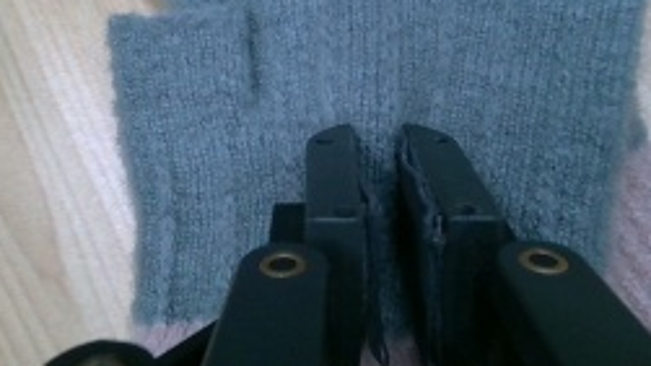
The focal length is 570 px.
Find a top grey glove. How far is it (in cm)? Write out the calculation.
Pixel: (390, 27)
Edge pixels: (116, 85), (638, 40)
Apparent size = sqrt((638 - 116)^2 + (85 - 40)^2) = 524 px
Real size ≈ 10.1 cm
Distance from the camera = focal length * real size / apparent size = 570 * 10.1 / 524 = 11.0 cm
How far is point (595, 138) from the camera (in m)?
0.10
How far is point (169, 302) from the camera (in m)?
0.11
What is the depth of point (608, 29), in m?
0.10
